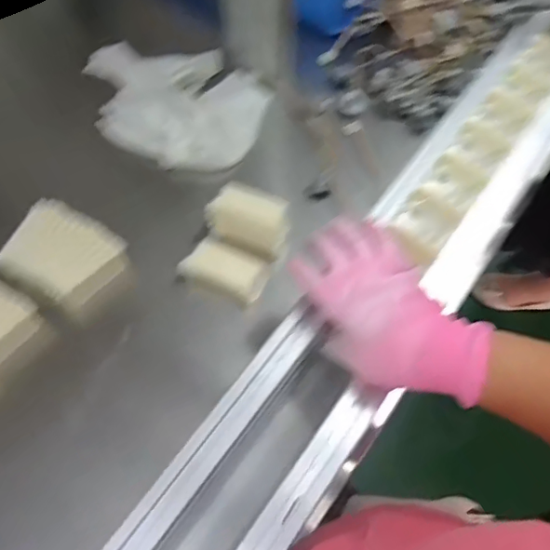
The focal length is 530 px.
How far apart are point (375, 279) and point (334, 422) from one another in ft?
0.367

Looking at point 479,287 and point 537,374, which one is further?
point 479,287

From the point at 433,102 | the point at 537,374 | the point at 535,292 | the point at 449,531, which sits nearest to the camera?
the point at 449,531

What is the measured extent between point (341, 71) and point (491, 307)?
0.938 metres

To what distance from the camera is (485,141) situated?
0.530m

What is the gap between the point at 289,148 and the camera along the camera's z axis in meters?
0.807

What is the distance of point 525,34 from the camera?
2.059ft

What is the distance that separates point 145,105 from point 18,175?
67.55 inches

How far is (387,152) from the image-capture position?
0.865m

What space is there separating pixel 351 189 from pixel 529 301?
955 millimetres

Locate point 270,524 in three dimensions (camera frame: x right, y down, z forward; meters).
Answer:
(-0.003, 0.177, 0.379)

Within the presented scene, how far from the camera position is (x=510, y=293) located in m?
1.410

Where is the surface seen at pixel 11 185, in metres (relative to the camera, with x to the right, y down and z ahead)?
(-1.059, -0.359, 2.144)

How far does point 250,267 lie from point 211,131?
186 millimetres

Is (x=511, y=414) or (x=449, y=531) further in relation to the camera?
(x=511, y=414)

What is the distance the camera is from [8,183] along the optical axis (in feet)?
7.027

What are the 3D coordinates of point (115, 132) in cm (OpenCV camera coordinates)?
(-20.1, -18.0, 67.3)

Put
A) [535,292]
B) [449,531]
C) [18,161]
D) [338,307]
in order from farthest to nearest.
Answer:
[18,161] > [535,292] > [338,307] > [449,531]

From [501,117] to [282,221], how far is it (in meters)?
0.250

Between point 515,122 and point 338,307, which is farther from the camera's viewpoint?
point 515,122

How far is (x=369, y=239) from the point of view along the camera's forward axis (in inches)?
16.48

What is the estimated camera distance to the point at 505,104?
21.55 inches

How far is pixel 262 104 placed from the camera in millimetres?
729
